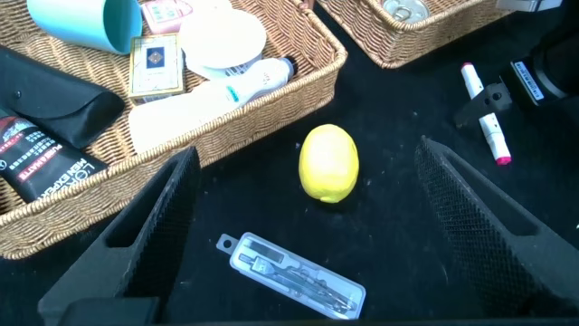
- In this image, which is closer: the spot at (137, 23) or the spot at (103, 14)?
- the spot at (103, 14)
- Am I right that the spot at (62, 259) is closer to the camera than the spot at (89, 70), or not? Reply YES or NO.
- YES
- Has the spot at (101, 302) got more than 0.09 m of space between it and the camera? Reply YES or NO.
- NO
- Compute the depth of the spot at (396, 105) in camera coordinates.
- about 0.379 m
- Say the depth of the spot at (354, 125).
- about 0.363 m
